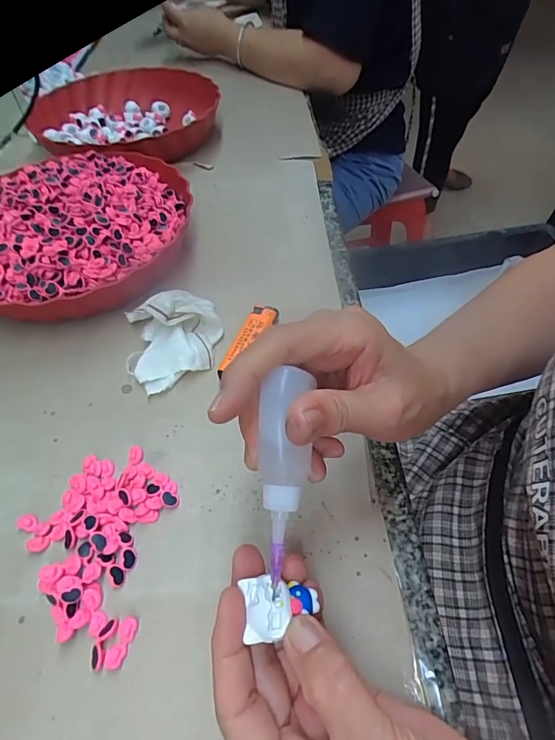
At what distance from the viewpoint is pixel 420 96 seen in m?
1.300

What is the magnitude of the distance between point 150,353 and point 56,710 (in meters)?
0.226

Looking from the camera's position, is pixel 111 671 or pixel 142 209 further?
pixel 142 209

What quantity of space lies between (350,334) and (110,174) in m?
0.364

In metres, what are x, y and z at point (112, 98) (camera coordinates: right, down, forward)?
(-0.249, -0.410, 0.647)

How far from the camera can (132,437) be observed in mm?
310

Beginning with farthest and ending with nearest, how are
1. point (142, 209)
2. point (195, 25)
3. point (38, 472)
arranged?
point (195, 25)
point (142, 209)
point (38, 472)

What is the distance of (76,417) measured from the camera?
32.8 cm

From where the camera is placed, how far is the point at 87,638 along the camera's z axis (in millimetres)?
233

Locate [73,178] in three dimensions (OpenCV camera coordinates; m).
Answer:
(-0.203, -0.190, 0.427)

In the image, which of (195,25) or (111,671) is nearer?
(111,671)

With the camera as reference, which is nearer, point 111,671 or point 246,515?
point 111,671

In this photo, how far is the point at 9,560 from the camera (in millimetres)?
262

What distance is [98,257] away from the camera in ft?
1.211

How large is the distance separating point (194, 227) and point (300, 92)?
1.489 ft

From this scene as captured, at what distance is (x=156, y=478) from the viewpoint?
0.942 feet

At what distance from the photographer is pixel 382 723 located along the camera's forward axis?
0.497 ft

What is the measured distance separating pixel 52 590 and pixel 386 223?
1024 millimetres

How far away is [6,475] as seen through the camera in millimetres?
299

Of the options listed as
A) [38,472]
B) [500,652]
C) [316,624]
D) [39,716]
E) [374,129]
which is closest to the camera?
[316,624]

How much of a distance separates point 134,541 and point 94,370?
152mm

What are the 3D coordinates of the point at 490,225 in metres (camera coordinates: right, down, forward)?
(1.183, -0.805, 2.387)

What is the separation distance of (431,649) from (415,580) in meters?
0.033
